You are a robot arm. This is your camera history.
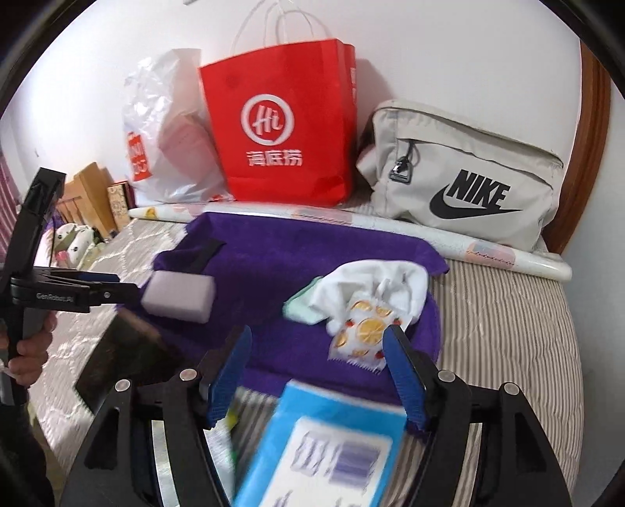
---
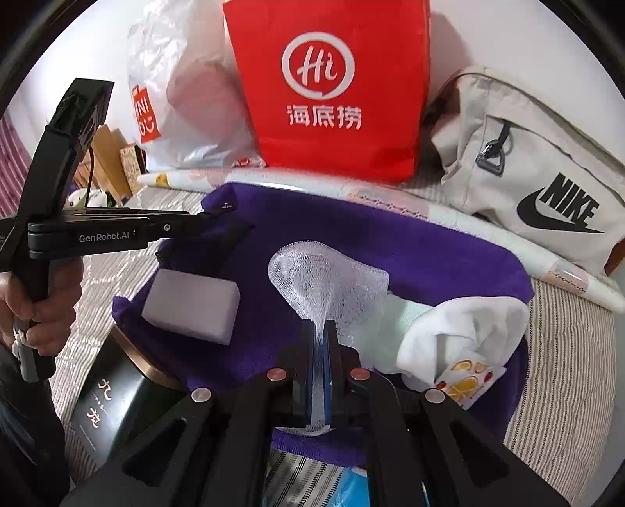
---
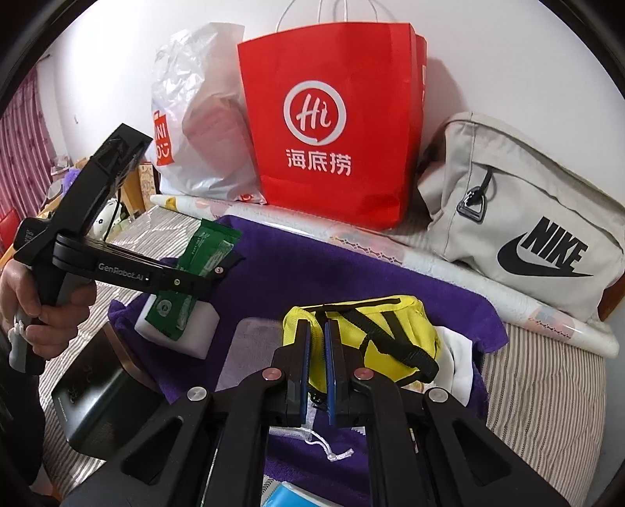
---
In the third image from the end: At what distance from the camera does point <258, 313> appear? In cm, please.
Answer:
25.8 cm
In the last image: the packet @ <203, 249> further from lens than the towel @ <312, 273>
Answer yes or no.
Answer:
no
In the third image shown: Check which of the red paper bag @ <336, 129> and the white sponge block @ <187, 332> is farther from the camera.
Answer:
the red paper bag
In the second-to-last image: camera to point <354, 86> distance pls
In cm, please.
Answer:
20.1 cm
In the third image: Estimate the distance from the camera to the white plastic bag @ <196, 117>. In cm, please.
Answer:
27.4 cm
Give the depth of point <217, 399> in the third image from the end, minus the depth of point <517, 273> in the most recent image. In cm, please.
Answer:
-12.7 cm
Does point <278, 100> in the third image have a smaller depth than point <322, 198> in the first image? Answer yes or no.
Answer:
yes
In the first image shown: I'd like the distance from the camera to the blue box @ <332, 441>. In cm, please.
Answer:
12.2 cm
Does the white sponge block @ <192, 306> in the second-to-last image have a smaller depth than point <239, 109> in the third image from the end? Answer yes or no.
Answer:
yes
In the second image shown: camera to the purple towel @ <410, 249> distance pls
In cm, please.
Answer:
21.4 cm
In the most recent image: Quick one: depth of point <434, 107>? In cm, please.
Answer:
26.4 cm
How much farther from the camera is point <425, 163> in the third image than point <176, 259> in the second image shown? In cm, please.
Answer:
7.5 cm
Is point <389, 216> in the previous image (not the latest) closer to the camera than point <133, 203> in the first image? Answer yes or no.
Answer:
yes
